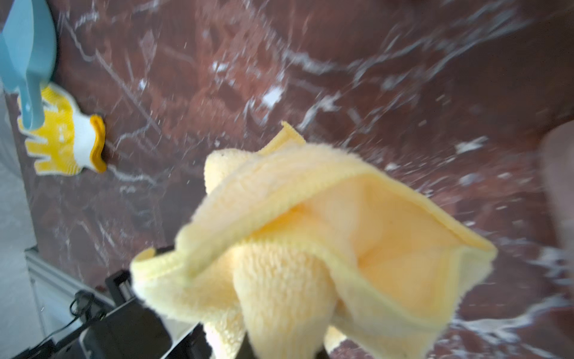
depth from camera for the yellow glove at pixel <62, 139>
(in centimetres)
32.0
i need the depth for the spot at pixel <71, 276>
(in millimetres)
413
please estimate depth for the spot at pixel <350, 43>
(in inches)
6.3
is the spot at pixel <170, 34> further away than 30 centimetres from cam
Nope
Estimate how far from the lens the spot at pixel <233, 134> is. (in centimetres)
21.4
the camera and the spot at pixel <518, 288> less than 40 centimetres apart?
Yep
